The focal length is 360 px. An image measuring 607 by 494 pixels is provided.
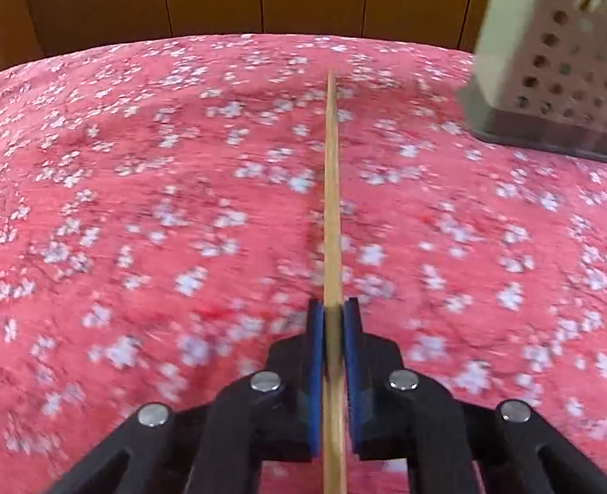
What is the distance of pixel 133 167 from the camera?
0.180 m

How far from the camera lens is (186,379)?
11.9 cm

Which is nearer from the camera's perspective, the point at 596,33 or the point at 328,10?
the point at 596,33

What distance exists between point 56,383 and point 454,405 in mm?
141

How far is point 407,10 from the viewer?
1083 mm

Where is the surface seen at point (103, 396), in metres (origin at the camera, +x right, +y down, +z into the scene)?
(-0.076, 0.057, 0.113)

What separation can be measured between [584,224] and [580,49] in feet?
0.319

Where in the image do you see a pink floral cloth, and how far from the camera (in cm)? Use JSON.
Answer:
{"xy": [97, 221], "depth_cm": 15.8}

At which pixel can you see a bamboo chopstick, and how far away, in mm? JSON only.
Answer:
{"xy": [332, 191], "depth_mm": 154}

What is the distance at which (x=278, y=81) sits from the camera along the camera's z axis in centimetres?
22.2

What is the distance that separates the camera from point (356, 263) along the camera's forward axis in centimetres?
14.6

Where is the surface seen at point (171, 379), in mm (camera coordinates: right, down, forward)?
(-48, 48, 119)

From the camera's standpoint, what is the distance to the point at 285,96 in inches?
8.32

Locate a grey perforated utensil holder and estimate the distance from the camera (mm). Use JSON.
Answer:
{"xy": [578, 55], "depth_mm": 132}

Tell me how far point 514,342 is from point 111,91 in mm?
292

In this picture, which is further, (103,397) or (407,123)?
(407,123)

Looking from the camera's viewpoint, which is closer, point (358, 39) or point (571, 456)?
point (571, 456)

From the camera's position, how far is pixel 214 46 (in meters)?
0.259

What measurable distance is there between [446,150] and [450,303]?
9.4 centimetres

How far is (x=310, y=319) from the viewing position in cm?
10.7
